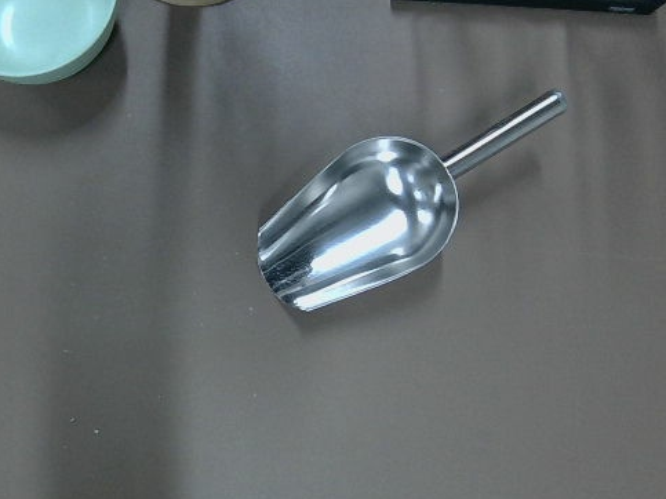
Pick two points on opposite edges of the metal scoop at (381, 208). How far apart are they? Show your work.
Physical size ≈ 19.9 cm
Edge pixels: (260, 269), (513, 143)
Size in pixels = √((513 − 260)² + (269 − 143)²) = 283 px
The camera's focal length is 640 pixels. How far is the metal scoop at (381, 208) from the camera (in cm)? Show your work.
Distance = focal length × physical size / size in pixels = 640 × 19.9 / 283 = 45.0 cm
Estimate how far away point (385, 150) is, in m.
0.453
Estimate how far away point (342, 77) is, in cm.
49.6
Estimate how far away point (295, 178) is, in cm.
48.7
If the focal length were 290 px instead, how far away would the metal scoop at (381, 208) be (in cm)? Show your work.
Distance = focal length × physical size / size in pixels = 290 × 19.9 / 283 = 20.4 cm
